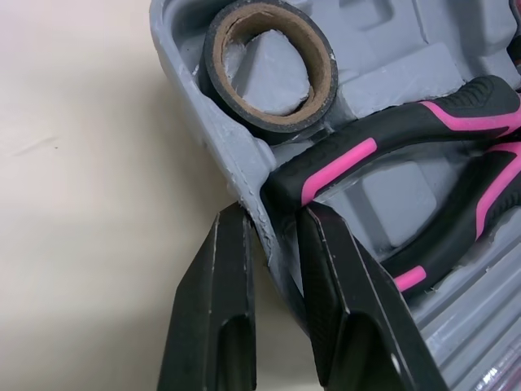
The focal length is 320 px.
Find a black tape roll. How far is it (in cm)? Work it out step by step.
Position in the image: (245, 19)
Opposite edges: (212, 21), (326, 111)
Span in pixels = sqrt((326 - 212)**2 + (111 - 21)**2) = 145 px
Physical span ~ 3.9 cm
Depth = focal length * physical span / span in pixels = 320 * 3.9 / 145 = 8.6 cm
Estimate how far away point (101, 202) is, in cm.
10.5
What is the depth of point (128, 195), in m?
0.11
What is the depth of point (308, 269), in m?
0.08
